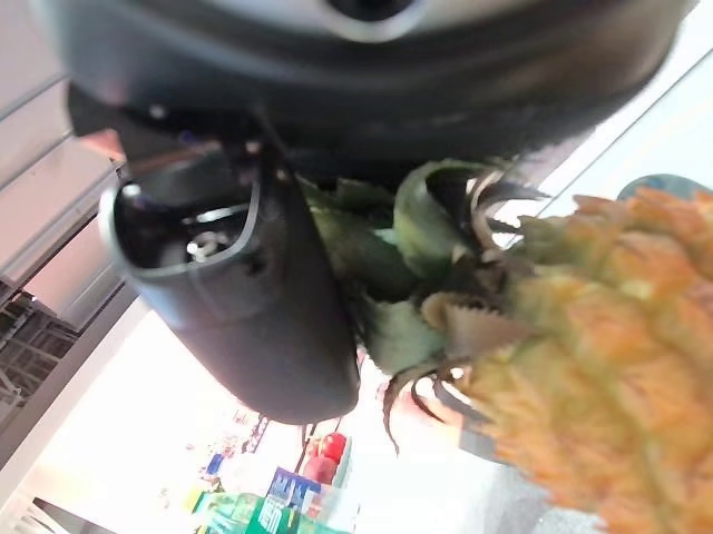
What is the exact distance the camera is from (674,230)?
0.223 ft

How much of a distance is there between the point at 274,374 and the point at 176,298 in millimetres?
30

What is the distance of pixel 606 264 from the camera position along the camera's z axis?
0.068m

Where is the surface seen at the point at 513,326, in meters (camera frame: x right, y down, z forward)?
(0.034, 0.011, 0.070)

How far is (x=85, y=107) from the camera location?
0.162ft

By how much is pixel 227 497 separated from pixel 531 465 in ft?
1.421

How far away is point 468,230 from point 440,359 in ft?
0.109

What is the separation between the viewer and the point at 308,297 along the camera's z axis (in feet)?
0.213

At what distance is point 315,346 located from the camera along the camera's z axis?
7.4 cm

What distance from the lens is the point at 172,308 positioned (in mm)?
57

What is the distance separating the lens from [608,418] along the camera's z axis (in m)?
0.061

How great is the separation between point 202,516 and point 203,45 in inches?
18.86

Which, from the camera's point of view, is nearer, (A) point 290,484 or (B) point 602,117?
(B) point 602,117

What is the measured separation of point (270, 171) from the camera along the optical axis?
5.4 cm

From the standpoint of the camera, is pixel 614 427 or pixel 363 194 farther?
pixel 363 194

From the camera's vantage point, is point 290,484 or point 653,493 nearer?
point 653,493

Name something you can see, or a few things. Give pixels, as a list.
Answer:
- skin [601, 366]

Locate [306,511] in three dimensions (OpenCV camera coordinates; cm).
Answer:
(-5.7, 29.6, 41.6)
